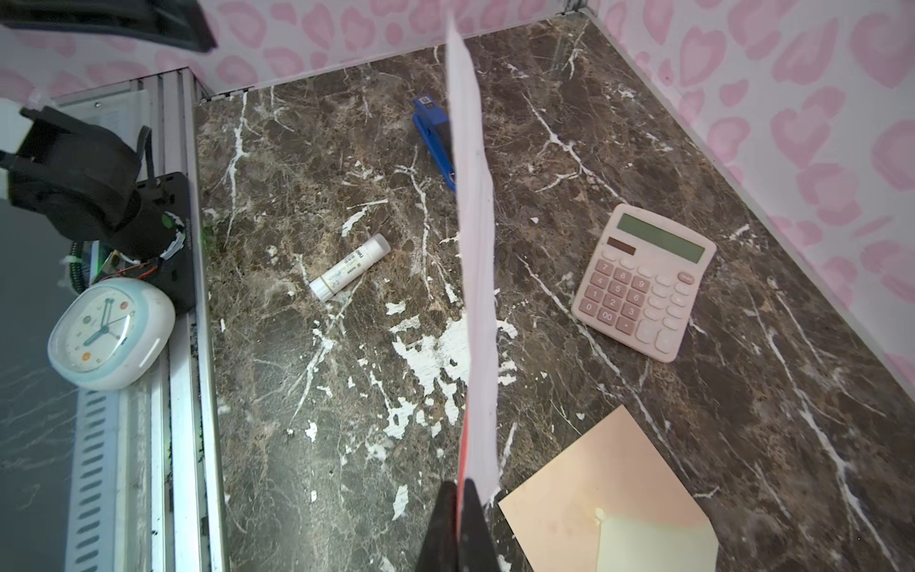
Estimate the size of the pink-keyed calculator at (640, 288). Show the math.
Actual span ≈ 14.9 cm
Edges: (619, 341), (669, 219)
Apparent span = √((669 - 619)² + (341 - 219)²) = 132 px
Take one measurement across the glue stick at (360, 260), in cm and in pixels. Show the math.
Actual span ≈ 9.9 cm
Edges: (315, 294), (386, 241)
Apparent span = √((386 - 315)² + (294 - 241)²) = 89 px
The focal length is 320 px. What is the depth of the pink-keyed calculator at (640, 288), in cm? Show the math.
Depth = focal length · actual span / apparent span = 320 · 14.9 / 132 = 36.1 cm
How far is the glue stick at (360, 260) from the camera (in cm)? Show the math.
Depth = focal length · actual span / apparent span = 320 · 9.9 / 89 = 35.6 cm
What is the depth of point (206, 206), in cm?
42.9
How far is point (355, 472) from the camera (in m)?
0.314
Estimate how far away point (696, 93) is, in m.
0.500
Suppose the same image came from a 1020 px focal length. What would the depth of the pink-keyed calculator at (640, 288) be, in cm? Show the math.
Depth = focal length · actual span / apparent span = 1020 · 14.9 / 132 = 115.1 cm
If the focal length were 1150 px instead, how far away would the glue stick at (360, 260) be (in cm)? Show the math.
Depth = focal length · actual span / apparent span = 1150 · 9.9 / 89 = 127.9 cm
